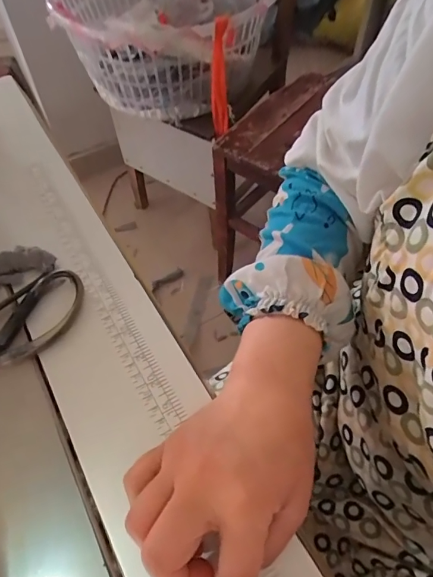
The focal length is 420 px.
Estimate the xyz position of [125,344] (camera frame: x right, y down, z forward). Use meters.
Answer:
(-0.072, 0.045, 0.328)

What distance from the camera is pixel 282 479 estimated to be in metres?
0.23

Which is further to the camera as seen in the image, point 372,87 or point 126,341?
point 126,341

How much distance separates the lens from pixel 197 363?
43.89 inches

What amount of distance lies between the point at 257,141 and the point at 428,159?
0.67 meters

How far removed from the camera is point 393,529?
16.05 inches

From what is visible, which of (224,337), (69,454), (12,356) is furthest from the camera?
(224,337)

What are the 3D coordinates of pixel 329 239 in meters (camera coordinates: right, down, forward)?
(0.089, -0.039, 0.333)

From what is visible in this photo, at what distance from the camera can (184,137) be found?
1.11m

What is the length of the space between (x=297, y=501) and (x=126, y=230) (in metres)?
1.23

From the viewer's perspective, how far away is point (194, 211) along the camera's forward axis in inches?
61.43

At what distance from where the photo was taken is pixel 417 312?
9.88 inches

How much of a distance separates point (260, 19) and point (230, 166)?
1.006ft

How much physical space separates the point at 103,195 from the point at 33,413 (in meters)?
1.48

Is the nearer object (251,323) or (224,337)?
(251,323)

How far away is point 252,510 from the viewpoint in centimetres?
21.0

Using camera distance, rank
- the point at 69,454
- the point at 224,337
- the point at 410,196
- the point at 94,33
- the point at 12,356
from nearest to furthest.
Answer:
the point at 410,196, the point at 69,454, the point at 12,356, the point at 94,33, the point at 224,337

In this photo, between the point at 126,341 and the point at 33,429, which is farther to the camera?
the point at 126,341

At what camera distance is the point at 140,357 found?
0.32m

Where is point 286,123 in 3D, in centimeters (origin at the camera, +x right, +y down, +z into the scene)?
(14.9, -34.9, 90.0)

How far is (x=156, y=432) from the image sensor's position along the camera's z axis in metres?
0.29

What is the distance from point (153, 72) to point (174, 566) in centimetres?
89.2

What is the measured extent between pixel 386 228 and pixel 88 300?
238 mm
